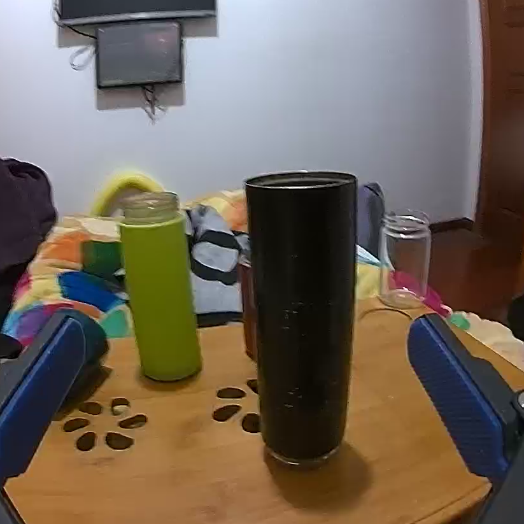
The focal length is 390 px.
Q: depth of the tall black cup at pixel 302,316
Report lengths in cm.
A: 20.5 centimetres
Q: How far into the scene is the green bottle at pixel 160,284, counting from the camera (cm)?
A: 34.0 centimetres
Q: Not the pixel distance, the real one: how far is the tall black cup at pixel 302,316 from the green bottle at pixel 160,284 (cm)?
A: 17.3 centimetres
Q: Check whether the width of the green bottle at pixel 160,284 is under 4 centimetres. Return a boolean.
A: false
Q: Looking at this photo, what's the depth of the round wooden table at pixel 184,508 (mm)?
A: 204 millimetres
